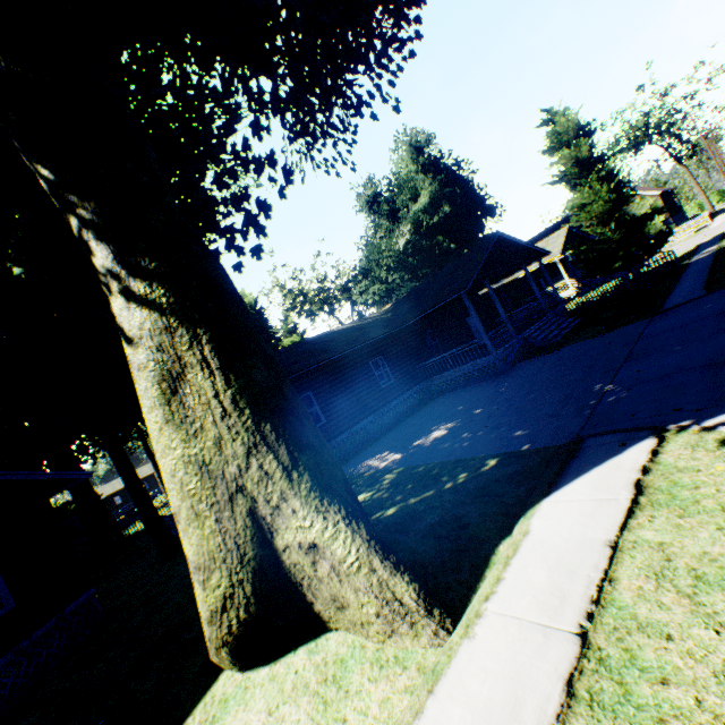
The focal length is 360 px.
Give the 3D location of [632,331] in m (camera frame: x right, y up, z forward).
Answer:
(9.91, 1.14, 13.30)

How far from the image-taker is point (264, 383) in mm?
6148

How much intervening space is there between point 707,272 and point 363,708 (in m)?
21.1

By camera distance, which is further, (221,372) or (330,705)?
(221,372)

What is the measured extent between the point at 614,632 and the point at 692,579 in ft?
3.03

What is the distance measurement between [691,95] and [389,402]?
70.9 m

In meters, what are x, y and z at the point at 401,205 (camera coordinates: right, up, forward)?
(5.64, 22.64, 52.31)

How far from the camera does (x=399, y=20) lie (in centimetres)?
1205

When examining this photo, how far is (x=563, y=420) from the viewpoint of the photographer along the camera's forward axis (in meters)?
8.67

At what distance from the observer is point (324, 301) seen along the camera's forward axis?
65938mm

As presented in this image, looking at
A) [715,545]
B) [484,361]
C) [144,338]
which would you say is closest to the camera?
[715,545]

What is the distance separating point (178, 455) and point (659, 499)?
6.96m

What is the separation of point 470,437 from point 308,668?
7377mm

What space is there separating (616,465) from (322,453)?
477 centimetres

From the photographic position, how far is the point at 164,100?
1428 centimetres

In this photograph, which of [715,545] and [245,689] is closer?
[715,545]

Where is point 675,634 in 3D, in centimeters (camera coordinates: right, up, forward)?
(263, -229, 304)

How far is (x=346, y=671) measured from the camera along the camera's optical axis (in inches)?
181

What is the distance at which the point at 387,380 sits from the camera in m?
22.9

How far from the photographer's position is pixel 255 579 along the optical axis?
555 centimetres

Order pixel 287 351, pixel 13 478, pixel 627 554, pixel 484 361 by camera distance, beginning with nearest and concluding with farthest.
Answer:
1. pixel 627 554
2. pixel 13 478
3. pixel 484 361
4. pixel 287 351

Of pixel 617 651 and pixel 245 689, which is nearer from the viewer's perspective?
pixel 617 651

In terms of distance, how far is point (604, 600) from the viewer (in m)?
3.65
